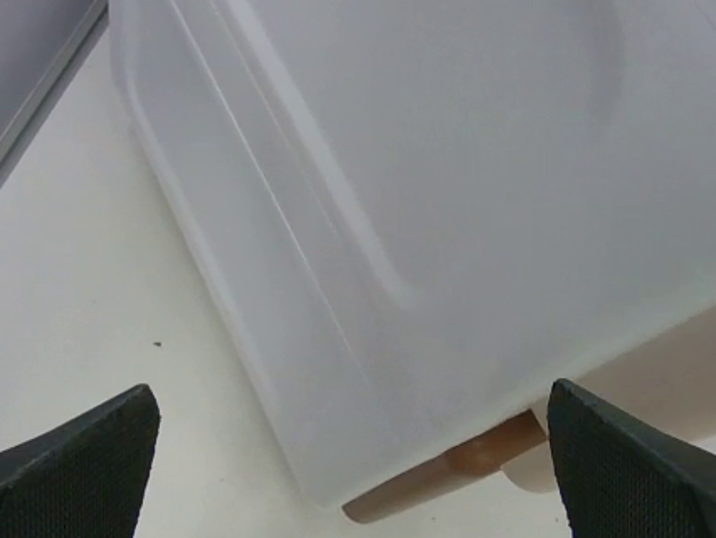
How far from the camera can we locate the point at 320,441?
15.24 inches

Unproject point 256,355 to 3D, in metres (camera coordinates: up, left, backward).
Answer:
(-0.059, 0.069, -0.443)

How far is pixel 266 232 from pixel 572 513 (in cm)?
25.5

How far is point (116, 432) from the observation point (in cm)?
12.7

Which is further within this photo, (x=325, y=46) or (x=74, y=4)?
(x=74, y=4)

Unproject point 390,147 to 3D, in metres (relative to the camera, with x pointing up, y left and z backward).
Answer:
(0.043, -0.011, -0.236)

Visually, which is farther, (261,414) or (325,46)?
(261,414)

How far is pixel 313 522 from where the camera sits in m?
0.494

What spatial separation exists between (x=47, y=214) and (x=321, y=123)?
0.367m

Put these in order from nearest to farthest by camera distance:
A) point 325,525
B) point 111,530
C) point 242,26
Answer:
1. point 111,530
2. point 242,26
3. point 325,525

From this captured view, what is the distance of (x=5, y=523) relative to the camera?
9.0cm

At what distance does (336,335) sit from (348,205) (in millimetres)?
78

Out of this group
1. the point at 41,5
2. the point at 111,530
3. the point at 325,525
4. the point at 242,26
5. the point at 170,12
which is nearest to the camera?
the point at 111,530

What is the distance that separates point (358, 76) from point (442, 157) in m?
0.050

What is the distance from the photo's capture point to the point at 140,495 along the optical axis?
13.9 centimetres

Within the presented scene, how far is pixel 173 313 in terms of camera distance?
21.14 inches

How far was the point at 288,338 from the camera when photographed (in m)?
0.379

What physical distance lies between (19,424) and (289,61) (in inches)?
13.64

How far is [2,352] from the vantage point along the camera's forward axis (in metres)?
0.485

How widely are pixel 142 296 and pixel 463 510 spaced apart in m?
0.318

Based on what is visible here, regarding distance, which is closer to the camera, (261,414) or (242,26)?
(242,26)

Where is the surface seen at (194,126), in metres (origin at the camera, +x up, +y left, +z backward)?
(0.086, 0.100, -0.409)

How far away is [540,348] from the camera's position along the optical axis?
201mm
